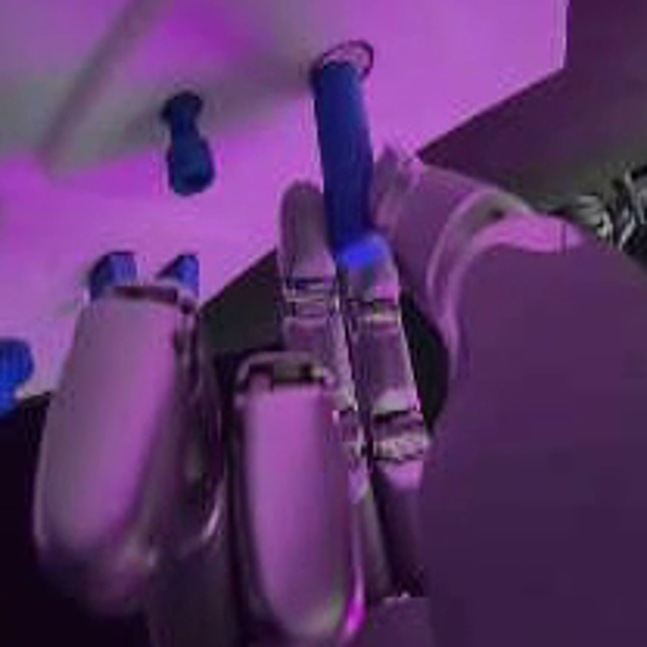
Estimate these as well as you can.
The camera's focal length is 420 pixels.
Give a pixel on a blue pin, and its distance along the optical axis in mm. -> (346, 160), 126 millimeters
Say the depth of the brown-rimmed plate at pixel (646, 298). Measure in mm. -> Brown-rimmed plate not found
